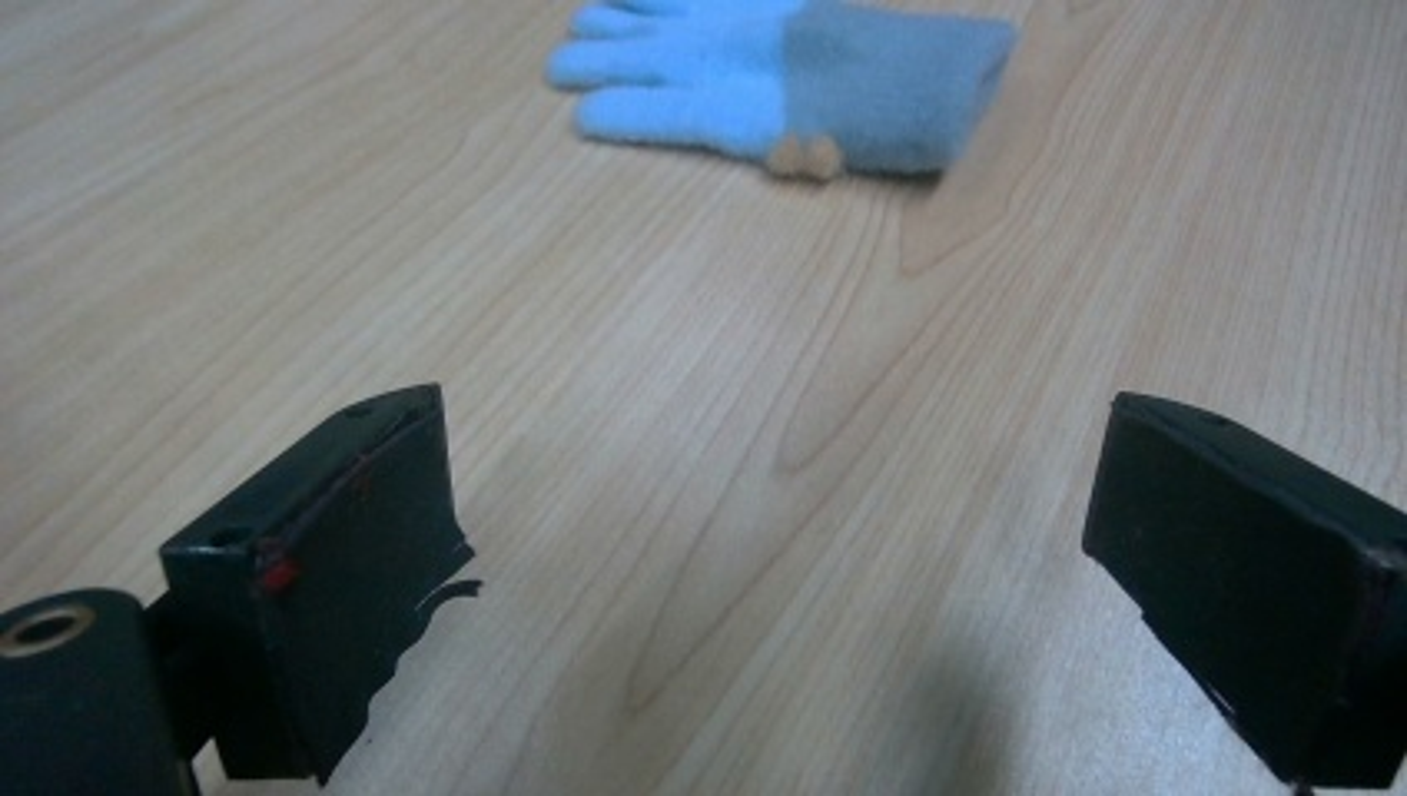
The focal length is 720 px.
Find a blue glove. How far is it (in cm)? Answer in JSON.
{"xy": [817, 87], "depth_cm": 18.6}
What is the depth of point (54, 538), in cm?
14.0
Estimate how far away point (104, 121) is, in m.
0.23
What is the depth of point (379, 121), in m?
0.21
